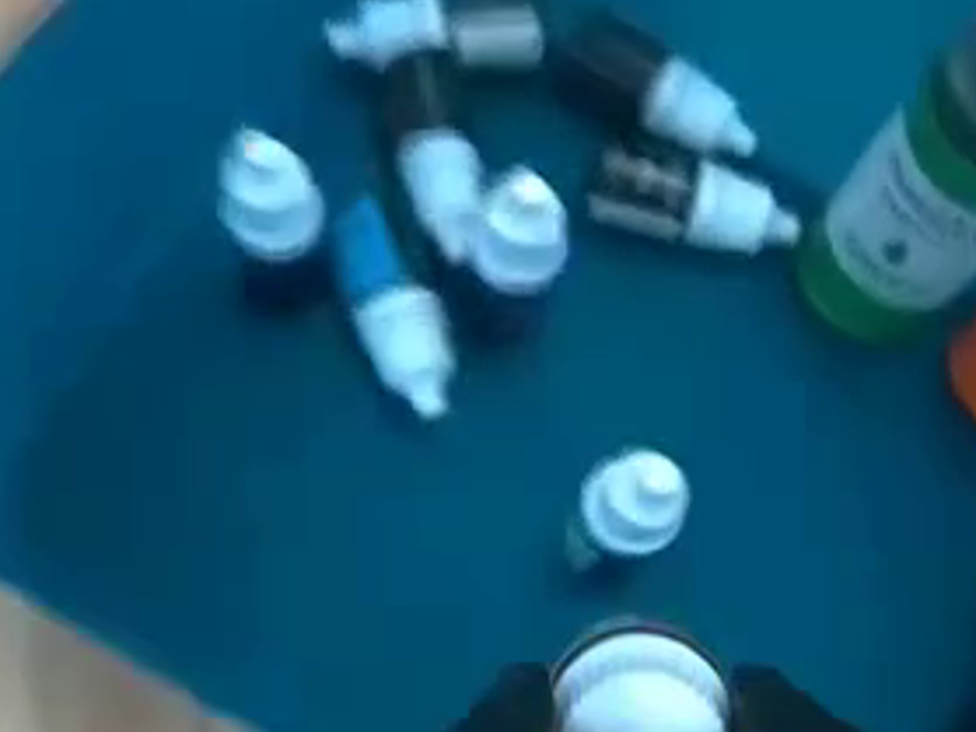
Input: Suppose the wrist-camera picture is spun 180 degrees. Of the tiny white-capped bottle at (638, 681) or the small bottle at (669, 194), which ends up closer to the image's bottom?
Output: The small bottle.
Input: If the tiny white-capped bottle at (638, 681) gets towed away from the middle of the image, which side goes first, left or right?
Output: Right.
